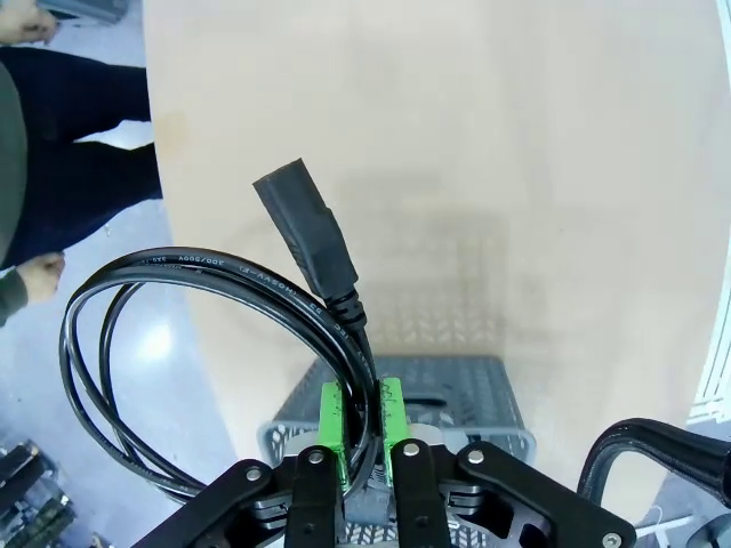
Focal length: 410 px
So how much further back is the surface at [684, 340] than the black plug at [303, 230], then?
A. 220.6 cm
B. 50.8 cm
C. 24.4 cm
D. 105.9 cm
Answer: C
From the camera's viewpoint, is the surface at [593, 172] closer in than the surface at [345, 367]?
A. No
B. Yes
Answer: A
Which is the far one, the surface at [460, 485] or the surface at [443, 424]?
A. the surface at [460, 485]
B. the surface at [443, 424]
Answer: B
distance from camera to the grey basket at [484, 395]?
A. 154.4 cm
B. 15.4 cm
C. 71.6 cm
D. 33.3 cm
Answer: D
